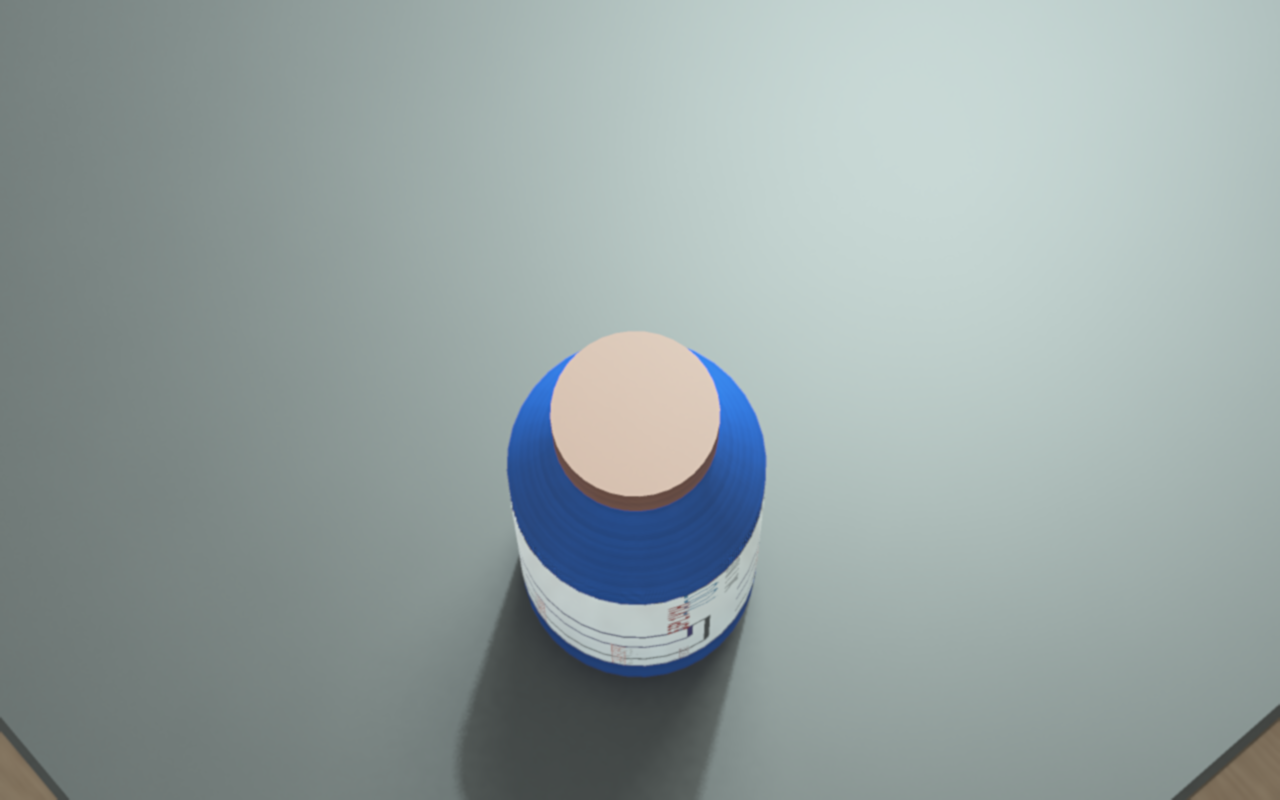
how far away is the surface at x=619, y=654 from the bottle at x=637, y=503
10.7 centimeters.
Which lies at a shorter distance from the camera: the bottle at x=637, y=503 or the surface at x=433, y=450?
The bottle at x=637, y=503.
Say the depth of the surface at x=1263, y=793.
164.7 centimeters.
Depth to the surface at x=543, y=386, please.
79.6 centimeters.
What's the depth to the surface at x=552, y=497?
78.2 centimeters.
Measure how far the surface at x=543, y=386 and the surface at x=705, y=435 are from each other.
5.0 centimeters.
What is the distance between the camera and the surface at x=619, y=654?
86.1 centimeters.
